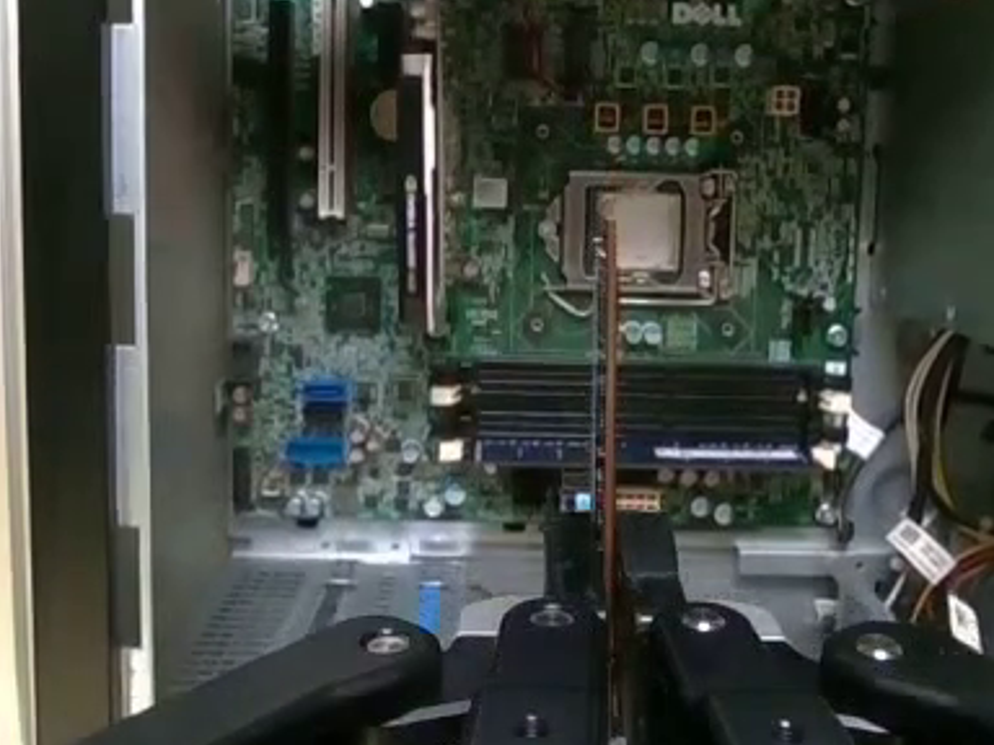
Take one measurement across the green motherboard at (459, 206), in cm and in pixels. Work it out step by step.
Physical size ≈ 24.1 cm
Edges: (233, 204), (854, 212)
Size in pixels = sqrt((854 - 233)^2 + (212 - 204)^2) = 621 px
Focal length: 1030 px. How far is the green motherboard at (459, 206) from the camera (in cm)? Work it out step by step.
Depth = focal length * physical size / size in pixels = 1030 * 24.1 / 621 = 40.0 cm
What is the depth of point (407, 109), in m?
0.329
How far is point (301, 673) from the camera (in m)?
0.102
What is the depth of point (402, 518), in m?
0.411
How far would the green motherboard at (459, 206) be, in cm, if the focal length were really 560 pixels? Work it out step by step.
Depth = focal length * physical size / size in pixels = 560 * 24.1 / 621 = 21.7 cm
